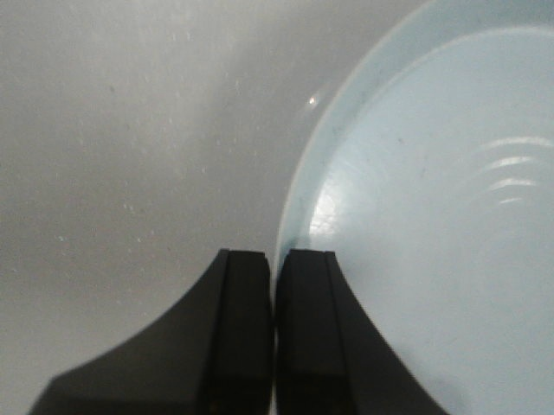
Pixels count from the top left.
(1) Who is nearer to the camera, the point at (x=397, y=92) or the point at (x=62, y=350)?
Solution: Between the point at (x=397, y=92) and the point at (x=62, y=350), the lens is nearest to the point at (x=397, y=92).
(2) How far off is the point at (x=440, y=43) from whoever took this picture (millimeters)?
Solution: By my estimate, the point at (x=440, y=43) is 135 mm from the camera.
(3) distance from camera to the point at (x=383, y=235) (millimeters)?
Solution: From where the picture was taken, the point at (x=383, y=235) is about 143 mm away.
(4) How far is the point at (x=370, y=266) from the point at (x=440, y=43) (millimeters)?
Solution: The point at (x=440, y=43) lies at a distance from the point at (x=370, y=266) of about 76 mm.
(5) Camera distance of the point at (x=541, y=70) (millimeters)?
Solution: In camera coordinates, the point at (x=541, y=70) has a depth of 143 mm.
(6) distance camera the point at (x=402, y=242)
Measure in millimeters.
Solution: The point at (x=402, y=242) has a depth from the camera of 145 mm.
